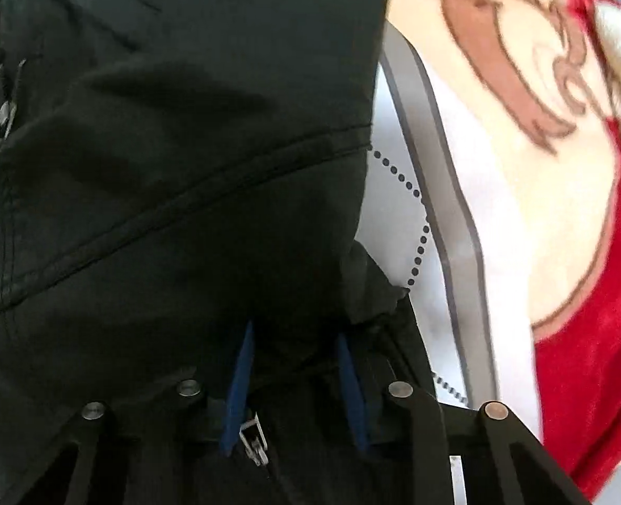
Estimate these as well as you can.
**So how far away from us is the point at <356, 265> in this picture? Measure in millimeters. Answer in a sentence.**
Along the camera's viewing axis, the point at <356, 265> is 113 millimeters out.

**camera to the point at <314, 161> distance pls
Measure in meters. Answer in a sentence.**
The range from the camera to the point at <314, 161> is 0.102 meters.

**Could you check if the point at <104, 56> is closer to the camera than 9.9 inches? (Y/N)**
Y

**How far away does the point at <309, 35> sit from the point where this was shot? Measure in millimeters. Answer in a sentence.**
Measured from the camera, the point at <309, 35> is 111 millimeters away.

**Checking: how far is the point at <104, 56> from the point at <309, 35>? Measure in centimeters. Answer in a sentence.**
The Euclidean distance from the point at <104, 56> to the point at <309, 35> measures 9.5 centimeters.

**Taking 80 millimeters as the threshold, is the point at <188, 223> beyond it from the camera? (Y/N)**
Y

